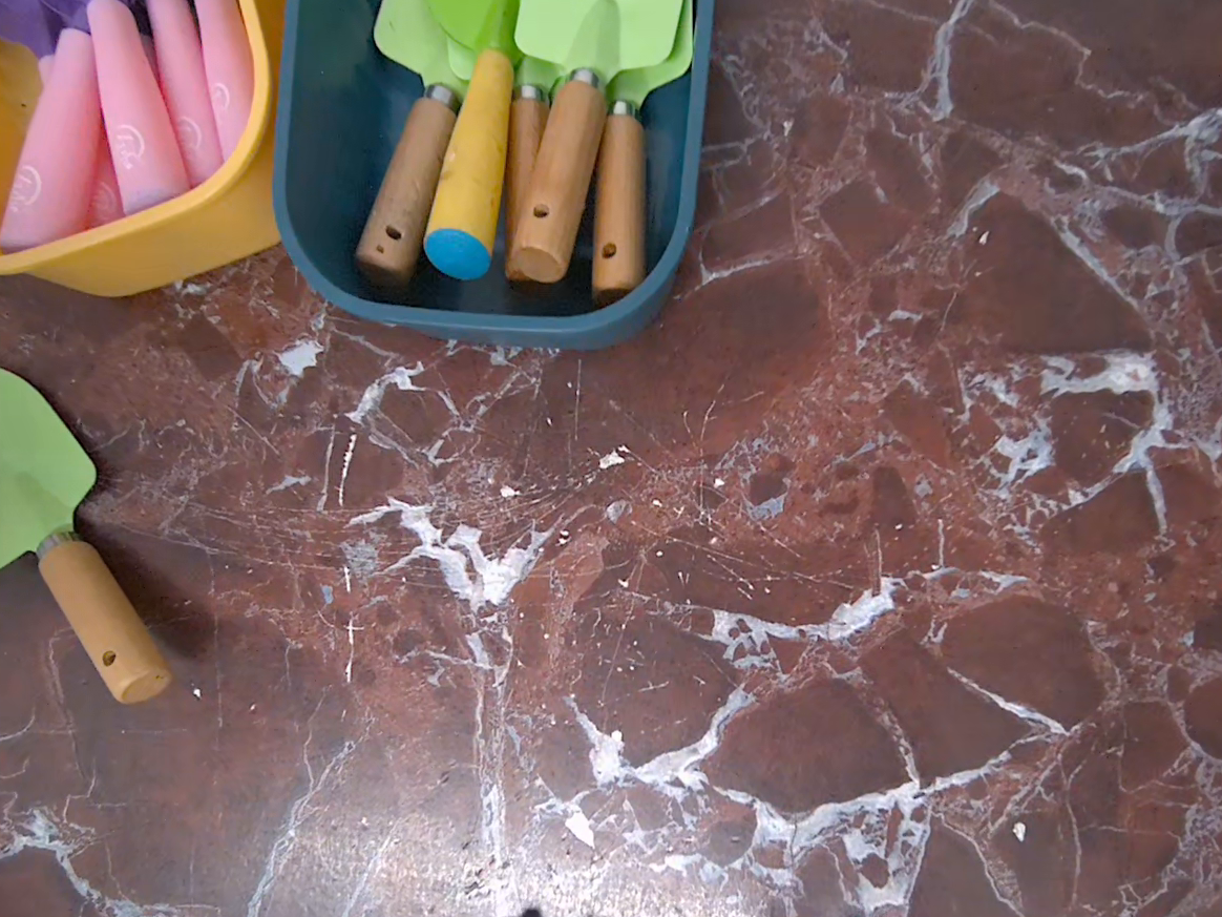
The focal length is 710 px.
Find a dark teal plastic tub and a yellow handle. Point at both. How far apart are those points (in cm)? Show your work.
Dark teal plastic tub: pixel (345, 92), depth ≈ 30.9 cm
Yellow handle: pixel (101, 613), depth ≈ 31.5 cm
Difference across the image ≈ 24.0 cm
Depth difference = 31.5 - 30.9 = 0.6 cm
Distance = √(difference across the image² + depth difference²) = √(24.0² + 0.6²) = 24.0 cm
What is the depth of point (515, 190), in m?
0.300
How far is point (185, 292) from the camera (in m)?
0.346
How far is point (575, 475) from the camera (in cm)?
33.4
